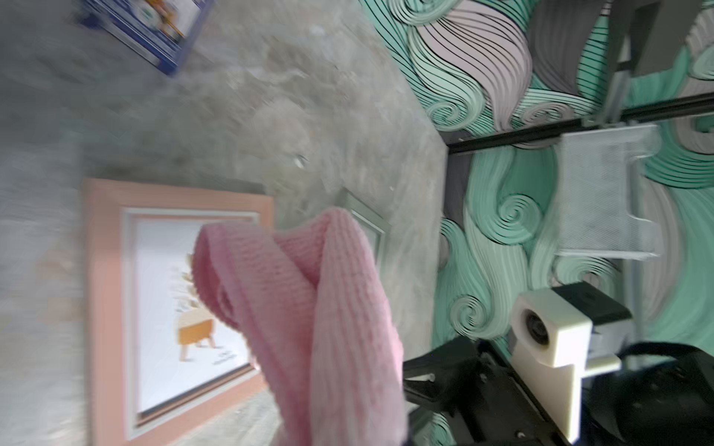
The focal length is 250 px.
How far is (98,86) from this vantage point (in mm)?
178

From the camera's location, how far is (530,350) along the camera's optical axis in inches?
6.07

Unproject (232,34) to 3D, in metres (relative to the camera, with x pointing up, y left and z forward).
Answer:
(0.181, 0.120, 0.251)

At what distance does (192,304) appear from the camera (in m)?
0.219

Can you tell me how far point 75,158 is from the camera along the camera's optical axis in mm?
168

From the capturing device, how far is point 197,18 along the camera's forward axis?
214 millimetres

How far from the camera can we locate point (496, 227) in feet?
2.405

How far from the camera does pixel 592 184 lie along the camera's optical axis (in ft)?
1.952

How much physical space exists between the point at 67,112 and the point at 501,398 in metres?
0.278

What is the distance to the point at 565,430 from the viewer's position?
0.513 feet

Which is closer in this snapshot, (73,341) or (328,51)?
(73,341)

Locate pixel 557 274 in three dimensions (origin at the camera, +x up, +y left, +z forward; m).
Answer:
(-0.114, -0.525, 0.637)

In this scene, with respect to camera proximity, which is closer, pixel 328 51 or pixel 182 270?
pixel 182 270

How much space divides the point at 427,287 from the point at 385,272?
0.814ft

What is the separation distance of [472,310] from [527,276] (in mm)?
171

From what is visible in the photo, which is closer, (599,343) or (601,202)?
(599,343)

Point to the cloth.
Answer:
(328, 309)

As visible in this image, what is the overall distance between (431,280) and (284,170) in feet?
1.796
